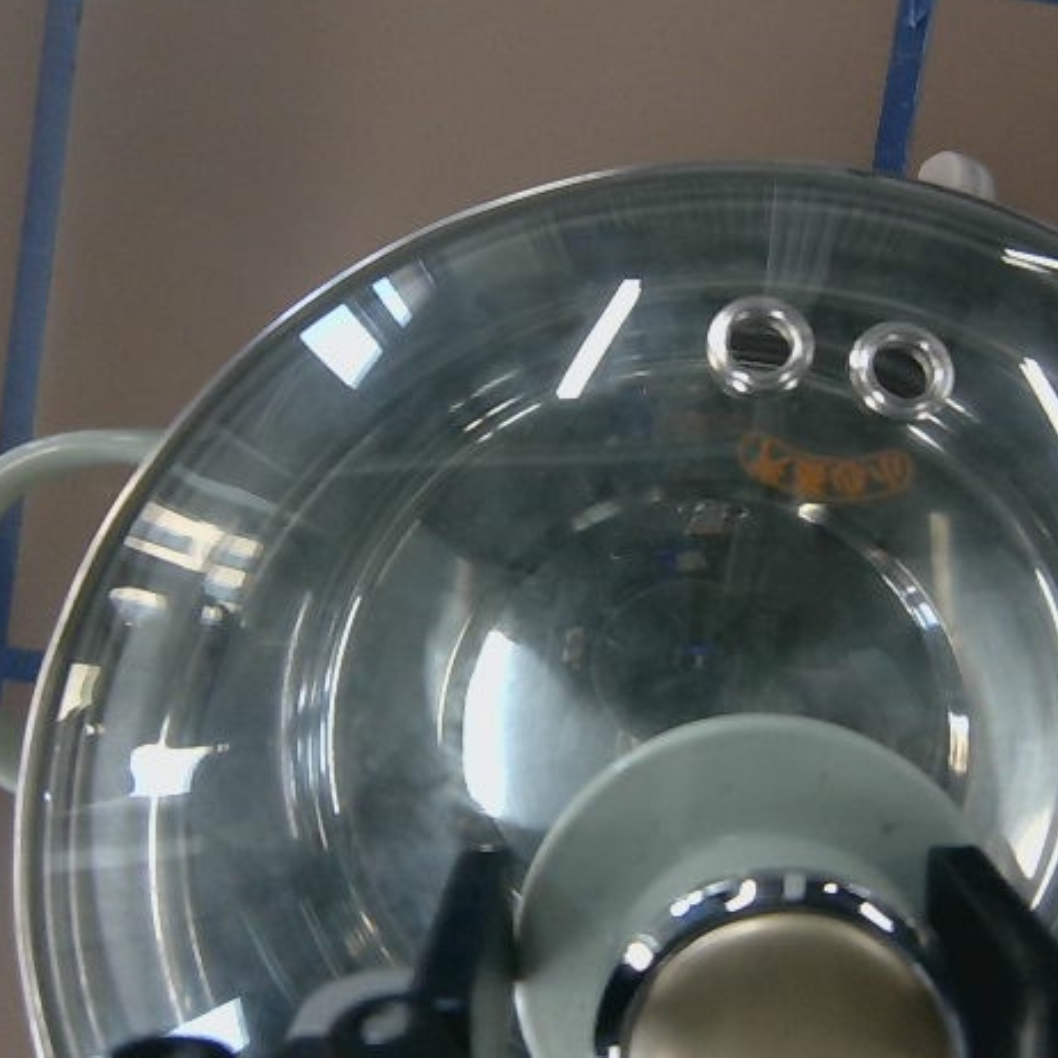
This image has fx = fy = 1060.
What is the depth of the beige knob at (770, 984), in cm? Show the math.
Actual span ~ 3.3 cm
Edges: (649, 984), (928, 984)
Span in pixels = 928 - 649 = 279 px
Distance = focal length * actual span / span in pixels = 1060 * 3.3 / 279 = 12.5 cm
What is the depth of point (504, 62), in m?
0.303
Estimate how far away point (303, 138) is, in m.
0.304
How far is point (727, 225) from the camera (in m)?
0.184
